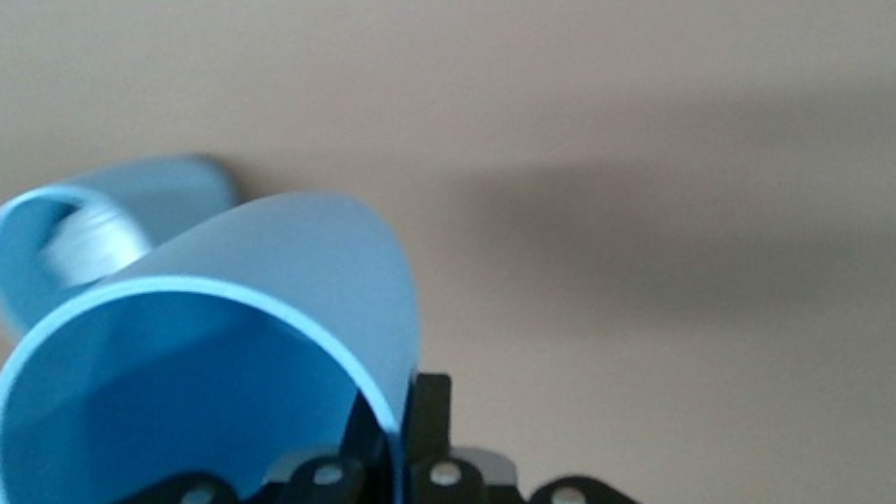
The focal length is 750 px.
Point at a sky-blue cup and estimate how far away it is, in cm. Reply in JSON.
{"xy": [219, 358], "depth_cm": 20.9}
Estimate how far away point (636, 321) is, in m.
0.39
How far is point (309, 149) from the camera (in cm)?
38.9
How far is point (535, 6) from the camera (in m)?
0.36
